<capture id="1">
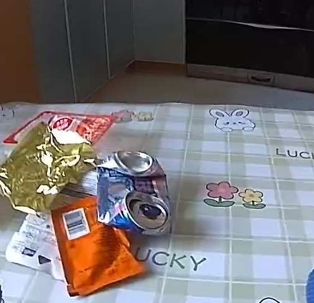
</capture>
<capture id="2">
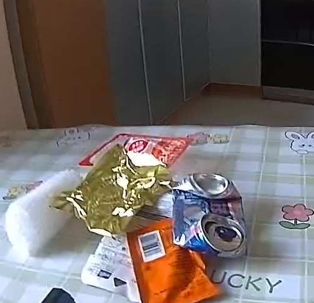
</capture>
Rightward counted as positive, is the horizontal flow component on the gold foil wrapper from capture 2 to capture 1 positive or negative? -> Negative
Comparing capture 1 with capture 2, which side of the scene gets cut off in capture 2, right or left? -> Right
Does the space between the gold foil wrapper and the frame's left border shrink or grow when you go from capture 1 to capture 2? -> Grow
